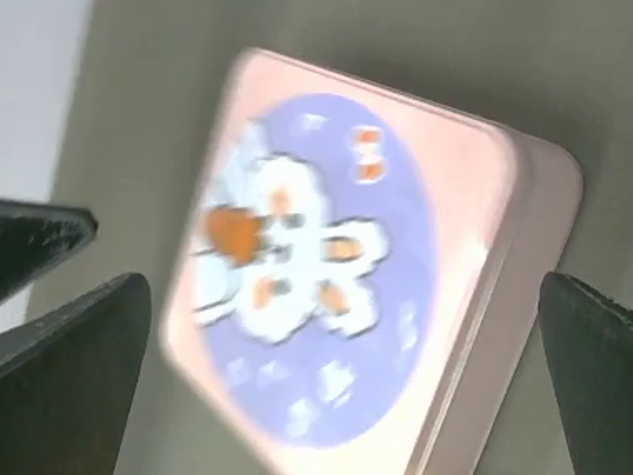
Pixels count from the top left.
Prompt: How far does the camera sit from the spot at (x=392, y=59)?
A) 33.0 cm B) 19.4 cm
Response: A)

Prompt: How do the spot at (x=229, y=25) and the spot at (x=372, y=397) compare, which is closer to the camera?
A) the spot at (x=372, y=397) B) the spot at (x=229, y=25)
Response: A)

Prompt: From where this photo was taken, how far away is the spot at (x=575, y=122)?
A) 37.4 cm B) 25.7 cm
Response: B)

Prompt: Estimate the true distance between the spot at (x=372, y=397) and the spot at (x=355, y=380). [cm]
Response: 1.0 cm

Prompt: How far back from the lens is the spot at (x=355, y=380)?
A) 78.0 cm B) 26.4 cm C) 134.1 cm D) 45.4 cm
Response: B)

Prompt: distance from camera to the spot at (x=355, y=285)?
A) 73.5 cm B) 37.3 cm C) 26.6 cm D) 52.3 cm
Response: C)

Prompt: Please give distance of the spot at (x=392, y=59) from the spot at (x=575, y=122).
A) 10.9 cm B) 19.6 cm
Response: A)

